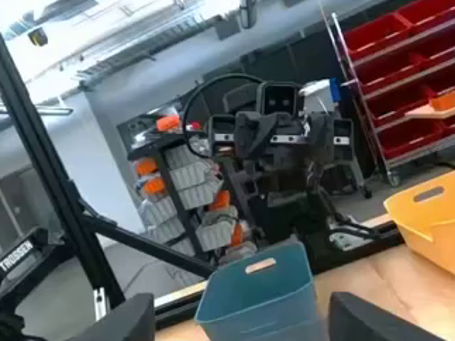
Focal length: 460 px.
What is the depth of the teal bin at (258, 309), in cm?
49.6
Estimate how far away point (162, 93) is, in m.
4.74
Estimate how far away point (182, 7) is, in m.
4.42
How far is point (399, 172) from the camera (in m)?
3.79
